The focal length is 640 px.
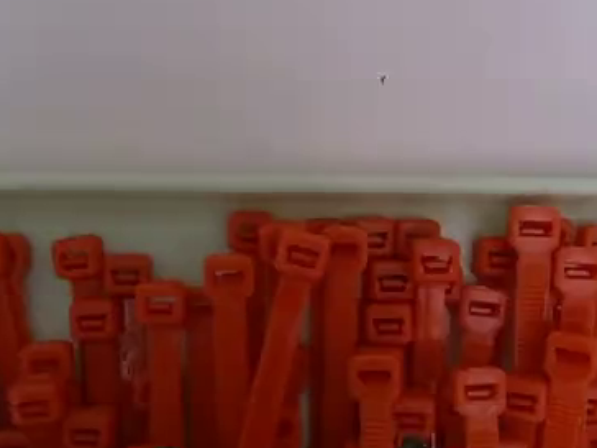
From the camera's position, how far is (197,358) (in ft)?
0.407

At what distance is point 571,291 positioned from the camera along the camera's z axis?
12.3 centimetres

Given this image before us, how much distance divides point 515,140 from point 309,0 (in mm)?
54

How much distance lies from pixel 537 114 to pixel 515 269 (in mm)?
37

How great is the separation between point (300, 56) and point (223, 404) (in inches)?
2.92

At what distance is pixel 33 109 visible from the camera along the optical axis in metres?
0.135

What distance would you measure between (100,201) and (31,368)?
3.5 centimetres

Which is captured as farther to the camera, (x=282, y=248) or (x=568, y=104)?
(x=568, y=104)

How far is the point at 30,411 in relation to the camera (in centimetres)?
11.7

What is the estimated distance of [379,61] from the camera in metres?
0.140

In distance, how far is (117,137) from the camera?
135 millimetres

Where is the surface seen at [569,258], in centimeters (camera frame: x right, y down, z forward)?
(5.2, 0.7, 12.4)

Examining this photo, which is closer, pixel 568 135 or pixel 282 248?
pixel 282 248

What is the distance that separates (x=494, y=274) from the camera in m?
0.131

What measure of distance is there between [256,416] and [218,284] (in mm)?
25

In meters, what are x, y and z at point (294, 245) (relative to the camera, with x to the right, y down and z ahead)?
(-0.001, 0.004, 0.119)

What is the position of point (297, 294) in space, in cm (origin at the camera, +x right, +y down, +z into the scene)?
(0.0, 1.3, 11.9)

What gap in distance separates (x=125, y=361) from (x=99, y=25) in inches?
2.80

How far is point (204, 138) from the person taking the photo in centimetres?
13.7

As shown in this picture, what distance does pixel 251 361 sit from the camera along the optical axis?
12.3cm
